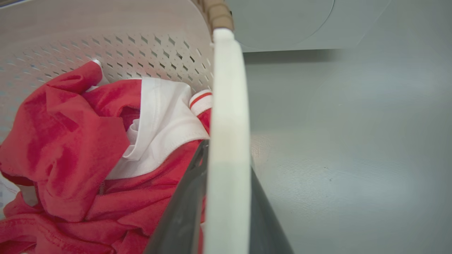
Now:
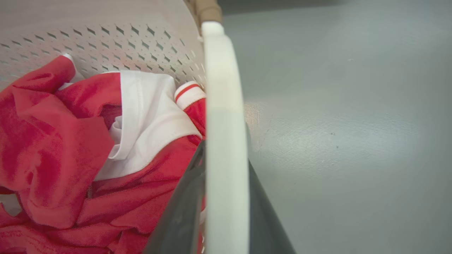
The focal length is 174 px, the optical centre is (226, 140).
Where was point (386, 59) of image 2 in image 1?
[366, 100]
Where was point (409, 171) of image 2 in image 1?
[393, 218]
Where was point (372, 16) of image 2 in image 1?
[352, 58]
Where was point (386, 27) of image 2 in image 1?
[366, 70]
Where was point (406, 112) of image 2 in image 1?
[388, 154]
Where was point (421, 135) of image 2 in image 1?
[404, 179]
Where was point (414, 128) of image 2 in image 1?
[397, 172]
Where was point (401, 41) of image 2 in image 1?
[381, 83]
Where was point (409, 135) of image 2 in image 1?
[391, 178]
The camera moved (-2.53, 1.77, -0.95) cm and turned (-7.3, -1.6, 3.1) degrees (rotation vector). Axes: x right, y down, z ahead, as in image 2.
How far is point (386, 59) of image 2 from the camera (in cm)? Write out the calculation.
Match in image 1: (366, 100)
Lens distortion: too large to triangulate
Estimated depth ≈ 25.0 cm
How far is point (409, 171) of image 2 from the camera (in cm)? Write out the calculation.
Match in image 1: (393, 218)
Lens distortion: too large to triangulate
Estimated depth ≈ 22.7 cm
